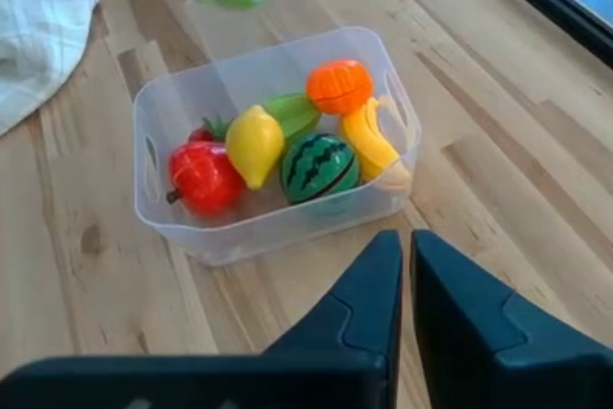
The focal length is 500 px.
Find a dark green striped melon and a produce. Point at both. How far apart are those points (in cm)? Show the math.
Dark green striped melon: pixel (320, 169), depth ≈ 36.5 cm
Produce: pixel (255, 138), depth ≈ 37.3 cm
Difference in the image plane ≈ 5.4 cm
Depth difference = 37.3 - 36.5 = 0.8 cm
Straight-line distance = sqrt(difference in the image plane^2 + depth difference^2) = sqrt(5.4^2 + 0.8^2) = 5.5 cm
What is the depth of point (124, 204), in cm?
43.0
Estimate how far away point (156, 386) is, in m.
0.04
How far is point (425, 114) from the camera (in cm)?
45.8
